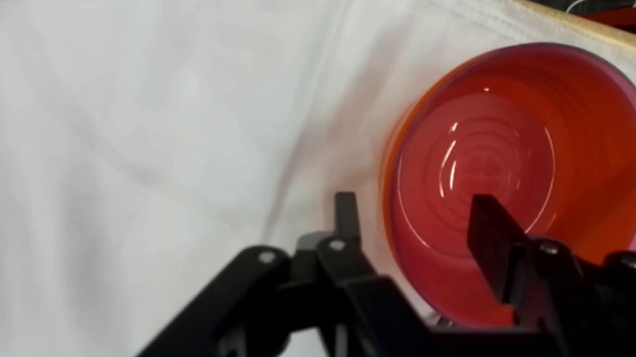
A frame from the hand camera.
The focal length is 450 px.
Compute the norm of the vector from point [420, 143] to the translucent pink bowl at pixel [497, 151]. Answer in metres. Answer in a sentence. Going straight from point [420, 143] to the translucent pink bowl at pixel [497, 151] covers 0.038 m.
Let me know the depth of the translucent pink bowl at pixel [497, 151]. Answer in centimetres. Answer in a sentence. From the lens, the translucent pink bowl at pixel [497, 151] is about 21.1 cm away.
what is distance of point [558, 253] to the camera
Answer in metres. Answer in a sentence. The depth of point [558, 253] is 0.120 m.
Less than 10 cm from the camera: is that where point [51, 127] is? No
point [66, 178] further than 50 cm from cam No
